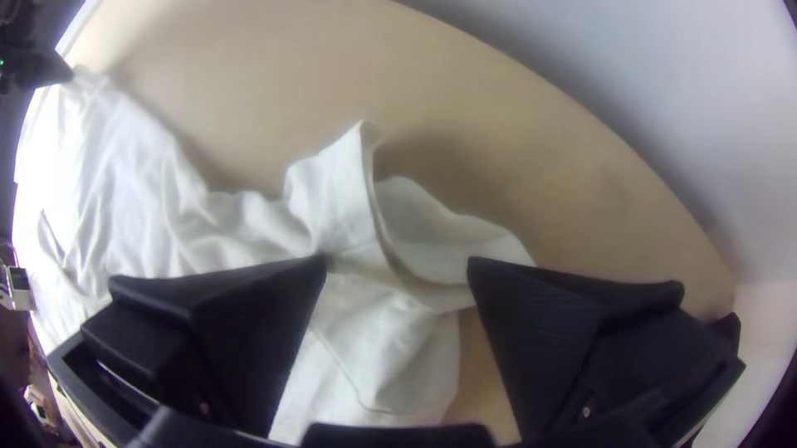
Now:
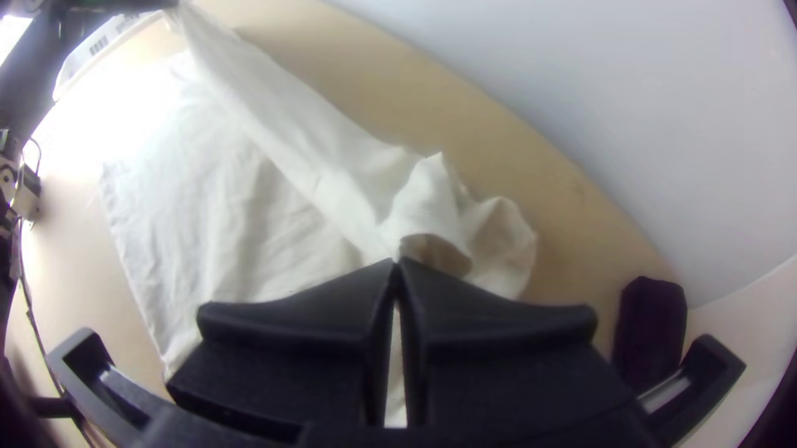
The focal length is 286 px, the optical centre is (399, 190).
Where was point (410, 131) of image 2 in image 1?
[246, 141]
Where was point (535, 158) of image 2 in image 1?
[523, 132]
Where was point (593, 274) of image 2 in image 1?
hidden
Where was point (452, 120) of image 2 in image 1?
[327, 87]
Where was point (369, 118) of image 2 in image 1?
[191, 135]
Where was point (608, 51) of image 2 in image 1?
out of view
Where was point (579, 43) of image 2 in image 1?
out of view
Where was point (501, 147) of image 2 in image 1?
[441, 121]
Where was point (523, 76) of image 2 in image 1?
out of view
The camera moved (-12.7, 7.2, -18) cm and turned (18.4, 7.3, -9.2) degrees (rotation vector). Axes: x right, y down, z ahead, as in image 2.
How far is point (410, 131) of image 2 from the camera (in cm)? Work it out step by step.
In image 1: (246, 141)
Lens distortion: too large to triangulate
Depth by eye ≈ 33.1 cm
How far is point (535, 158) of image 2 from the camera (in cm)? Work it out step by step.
In image 1: (523, 132)
Lens distortion: too large to triangulate
Depth by eye ≈ 35.3 cm
